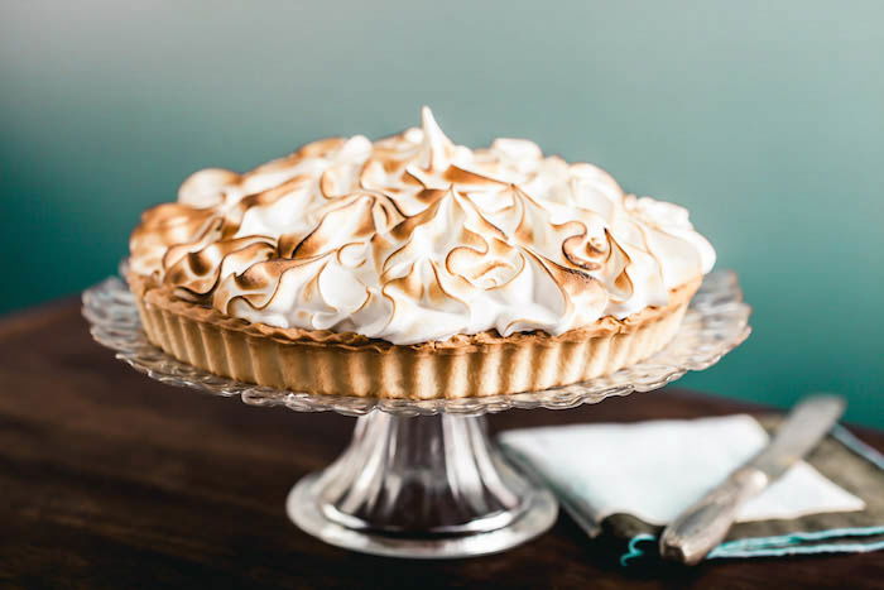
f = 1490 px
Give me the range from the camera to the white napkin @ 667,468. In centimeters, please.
71.6 centimeters
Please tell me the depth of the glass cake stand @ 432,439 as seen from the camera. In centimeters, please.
69.7 centimeters
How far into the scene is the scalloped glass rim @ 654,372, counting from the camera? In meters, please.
0.623 meters
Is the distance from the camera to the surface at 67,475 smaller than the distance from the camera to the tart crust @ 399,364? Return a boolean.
false
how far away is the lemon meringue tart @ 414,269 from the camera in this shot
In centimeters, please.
59.2 centimeters
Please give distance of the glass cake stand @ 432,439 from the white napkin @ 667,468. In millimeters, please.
115 millimeters
